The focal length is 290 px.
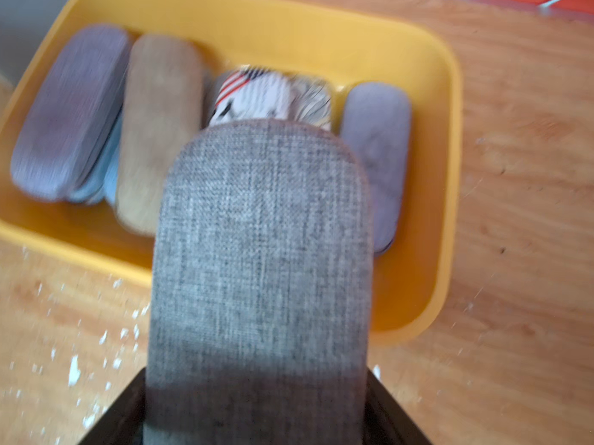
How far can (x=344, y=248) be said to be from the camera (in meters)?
0.07

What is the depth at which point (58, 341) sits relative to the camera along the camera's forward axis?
0.752 ft

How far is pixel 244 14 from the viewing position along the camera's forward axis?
0.27 metres

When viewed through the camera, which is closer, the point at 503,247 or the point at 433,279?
the point at 433,279

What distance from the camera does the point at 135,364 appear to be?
23.2cm

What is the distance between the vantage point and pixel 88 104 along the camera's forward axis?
21.9 cm

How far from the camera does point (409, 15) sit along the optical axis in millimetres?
362

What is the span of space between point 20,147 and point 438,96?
35.1 centimetres

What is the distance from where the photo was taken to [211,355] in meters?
0.07

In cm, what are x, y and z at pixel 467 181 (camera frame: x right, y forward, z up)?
(16.2, 30.8, 3.8)

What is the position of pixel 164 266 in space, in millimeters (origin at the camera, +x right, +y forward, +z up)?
(-36, 72, -11)

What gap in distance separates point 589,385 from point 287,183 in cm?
32.7

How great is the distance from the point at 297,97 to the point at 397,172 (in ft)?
0.36

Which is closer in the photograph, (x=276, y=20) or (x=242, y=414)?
(x=242, y=414)

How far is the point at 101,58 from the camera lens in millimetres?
230

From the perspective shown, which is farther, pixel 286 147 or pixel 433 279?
pixel 433 279

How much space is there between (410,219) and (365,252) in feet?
0.63

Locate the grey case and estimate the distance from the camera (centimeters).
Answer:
[260,255], 7.2 centimeters
